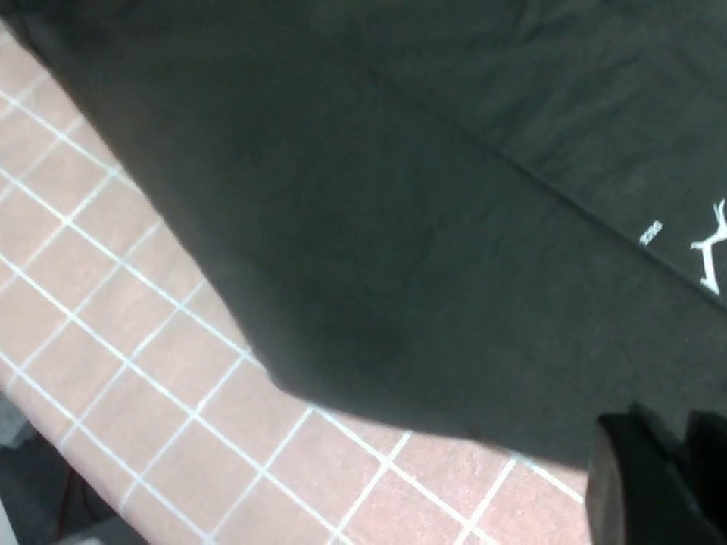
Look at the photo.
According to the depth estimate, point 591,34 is 0.40 m from the camera.
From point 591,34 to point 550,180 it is 0.10 m.
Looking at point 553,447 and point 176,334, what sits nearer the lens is point 553,447.
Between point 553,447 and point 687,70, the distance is 0.23 m.
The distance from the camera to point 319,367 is 0.36 m.
